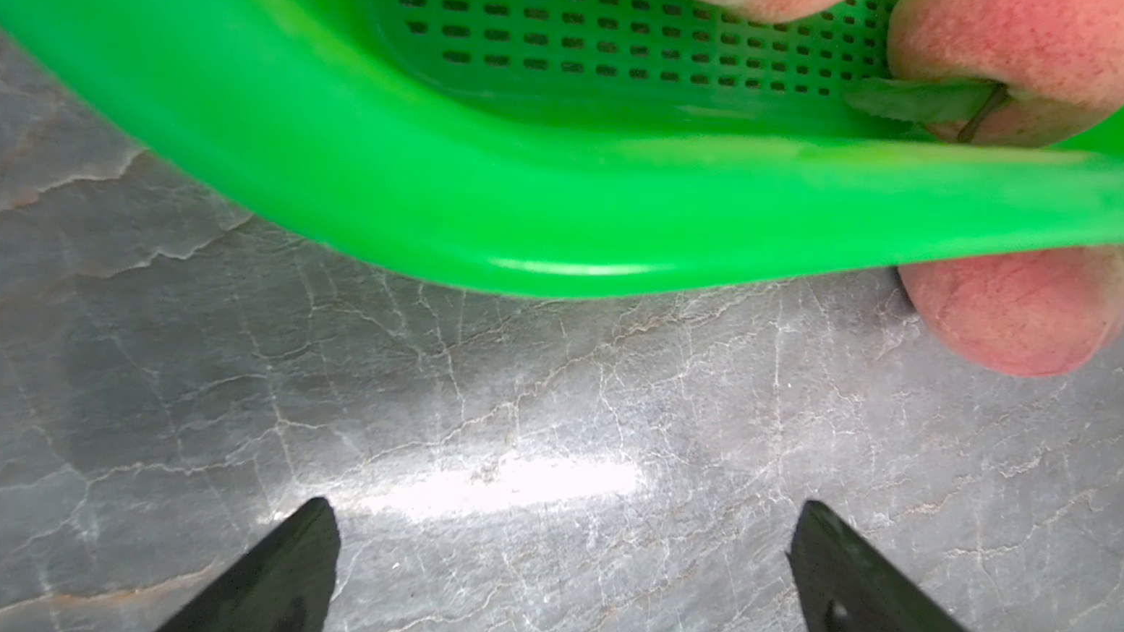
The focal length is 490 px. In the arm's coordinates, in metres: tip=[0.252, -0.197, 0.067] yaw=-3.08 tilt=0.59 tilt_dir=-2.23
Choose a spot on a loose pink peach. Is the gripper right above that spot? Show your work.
Loose pink peach: pixel (1025, 312)
Going straight down, the gripper lands at: (482, 423)
Error right in the picture ≈ 0.169 m
Error up in the picture ≈ 0.029 m
Picture right, in the arm's axes = (cos(yaw), sin(yaw)) = (cos(-3.08), sin(-3.08)) = (-0.998, -0.062)
Picture up, in the arm's axes = (-sin(yaw), cos(yaw)) = (0.062, -0.998)
Move = error right × picture right + error up × picture up = 0.169 × (-0.998, -0.062) + 0.029 × (0.062, -0.998) = (-0.167, -0.039) m
Target = tip + move = (0.252, -0.197) + (-0.167, -0.039) = (0.085, -0.236) m
Length of the move = √((-0.167)² + (-0.039)²) = 0.171 m
Lined up (within 0.02 m)? 0.171 ≥ 0.02, so no
